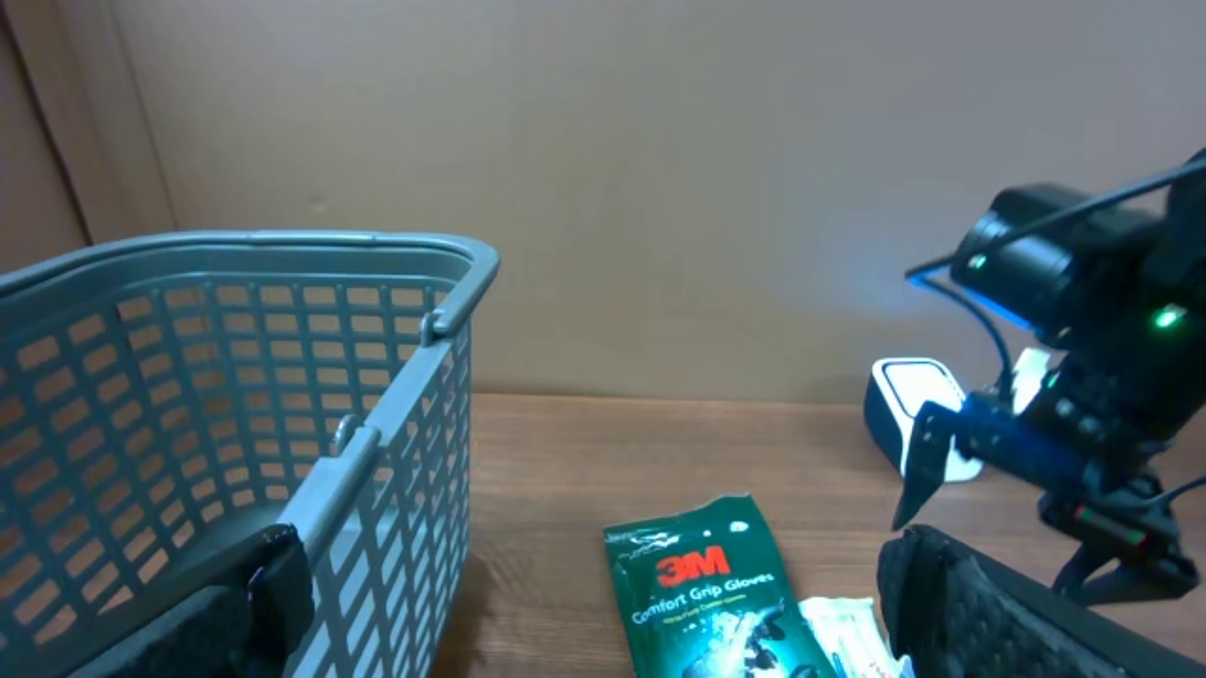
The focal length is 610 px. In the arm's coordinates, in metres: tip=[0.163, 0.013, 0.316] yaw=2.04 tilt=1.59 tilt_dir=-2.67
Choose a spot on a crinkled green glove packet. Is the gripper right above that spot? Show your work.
Crinkled green glove packet: pixel (709, 613)
Where the gripper would land: below the picture
Offset right in the picture ≈ 0.081 m
Offset up in the picture ≈ 0.246 m
Picture right, in the arm's axes = (cos(yaw), sin(yaw)) = (cos(2.04), sin(2.04)) = (-0.452, 0.892)
Picture up, in the arm's axes = (-sin(yaw), cos(yaw)) = (-0.892, -0.452)
Move = offset right × picture right + offset up × picture up = 0.081 × (-0.452, 0.892) + 0.246 × (-0.892, -0.452) = (-0.256, -0.039) m
Goal = tip + move = (0.163, 0.013) + (-0.256, -0.039) = (-0.093, -0.026) m
Length of the move = √((-0.256)² + (-0.039)²) = 0.259 m
Lined up (within 0.02 m)? 0.259 ≥ 0.02, so no
